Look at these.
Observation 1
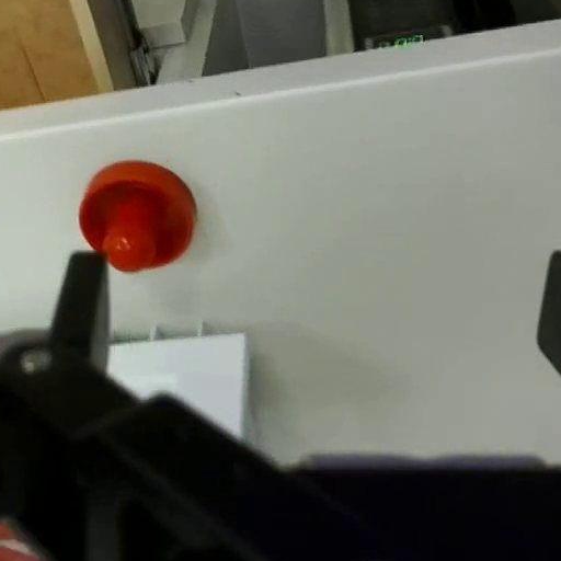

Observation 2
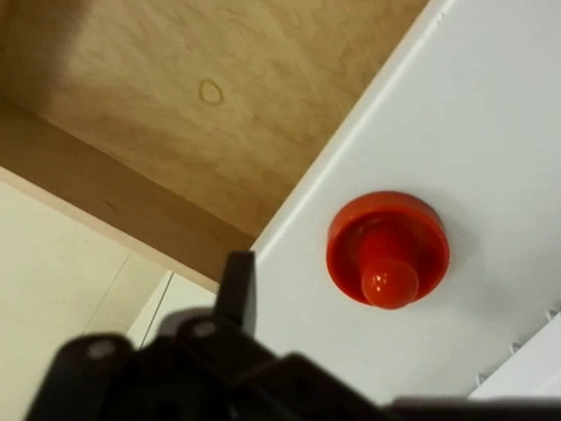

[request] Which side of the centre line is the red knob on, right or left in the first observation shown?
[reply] left
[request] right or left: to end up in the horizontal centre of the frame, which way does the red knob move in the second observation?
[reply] left
